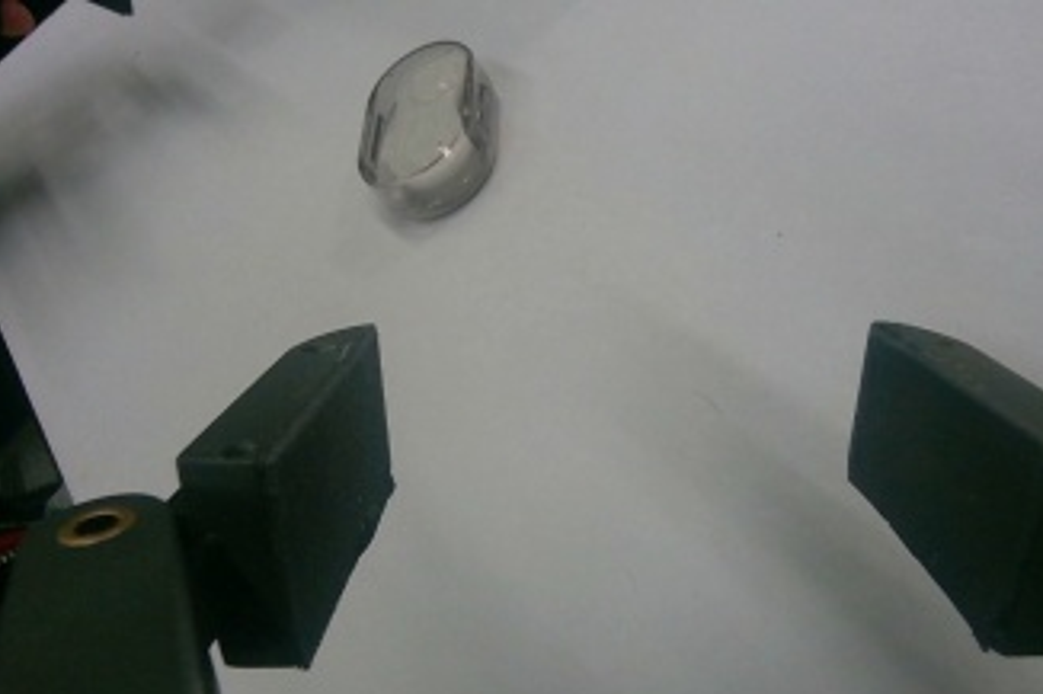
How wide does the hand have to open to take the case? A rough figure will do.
2 inches
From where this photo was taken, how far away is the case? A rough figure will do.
8 inches
